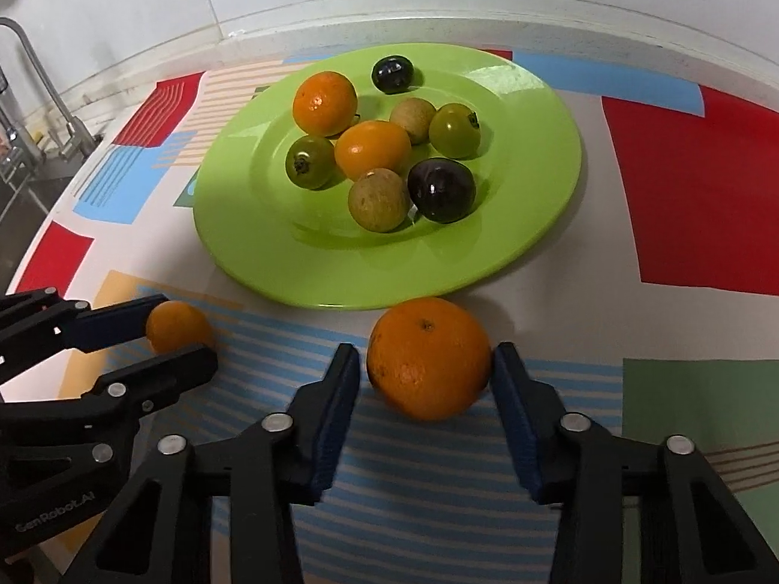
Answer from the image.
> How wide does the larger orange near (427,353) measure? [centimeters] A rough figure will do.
4 cm.
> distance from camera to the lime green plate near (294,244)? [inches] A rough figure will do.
6 in.
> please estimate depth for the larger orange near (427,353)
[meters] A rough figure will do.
0.10 m.
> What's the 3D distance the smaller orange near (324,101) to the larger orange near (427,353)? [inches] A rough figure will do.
6 in.
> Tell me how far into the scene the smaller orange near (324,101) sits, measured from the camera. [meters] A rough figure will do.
0.19 m.
